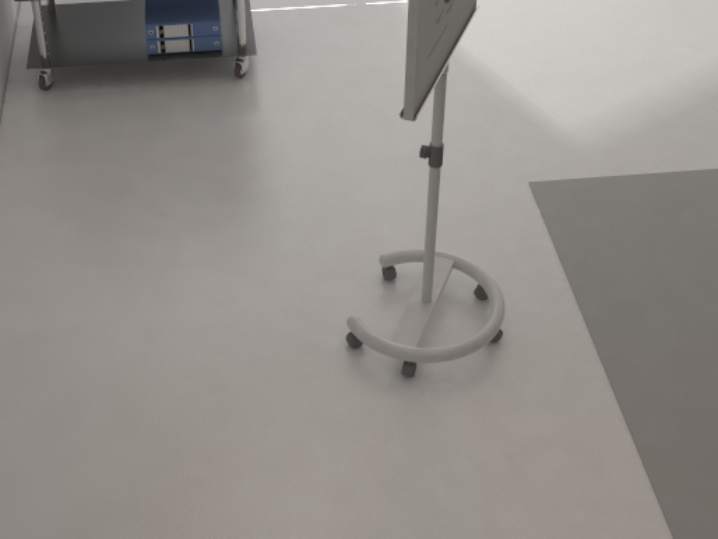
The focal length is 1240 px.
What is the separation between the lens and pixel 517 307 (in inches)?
169

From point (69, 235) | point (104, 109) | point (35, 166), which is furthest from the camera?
point (104, 109)

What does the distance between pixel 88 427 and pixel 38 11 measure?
206cm

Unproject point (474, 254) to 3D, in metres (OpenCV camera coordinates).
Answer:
(0.42, -0.05, 4.50)

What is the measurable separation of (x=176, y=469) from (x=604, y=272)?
5.55 feet

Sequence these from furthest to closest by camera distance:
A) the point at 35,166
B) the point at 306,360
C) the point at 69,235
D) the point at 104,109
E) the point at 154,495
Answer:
the point at 104,109 > the point at 35,166 > the point at 69,235 > the point at 306,360 > the point at 154,495

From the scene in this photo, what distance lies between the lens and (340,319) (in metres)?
4.23

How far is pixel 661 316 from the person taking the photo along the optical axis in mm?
4263

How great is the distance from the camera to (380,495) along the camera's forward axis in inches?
144

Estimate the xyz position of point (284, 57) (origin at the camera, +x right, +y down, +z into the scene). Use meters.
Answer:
(-0.34, -0.95, 5.55)

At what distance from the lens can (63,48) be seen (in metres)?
5.34

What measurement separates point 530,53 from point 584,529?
104 inches

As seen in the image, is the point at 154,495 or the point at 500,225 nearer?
the point at 154,495

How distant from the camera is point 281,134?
16.7 feet

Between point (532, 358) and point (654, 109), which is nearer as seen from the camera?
point (532, 358)

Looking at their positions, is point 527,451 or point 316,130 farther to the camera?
point 316,130

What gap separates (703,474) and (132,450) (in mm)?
1711

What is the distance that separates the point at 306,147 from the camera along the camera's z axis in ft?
16.4

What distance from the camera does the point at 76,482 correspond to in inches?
144

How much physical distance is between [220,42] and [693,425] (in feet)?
8.53

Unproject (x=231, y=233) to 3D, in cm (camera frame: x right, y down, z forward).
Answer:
(-47, -13, 458)

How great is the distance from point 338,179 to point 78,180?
102 cm

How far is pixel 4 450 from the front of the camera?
148 inches
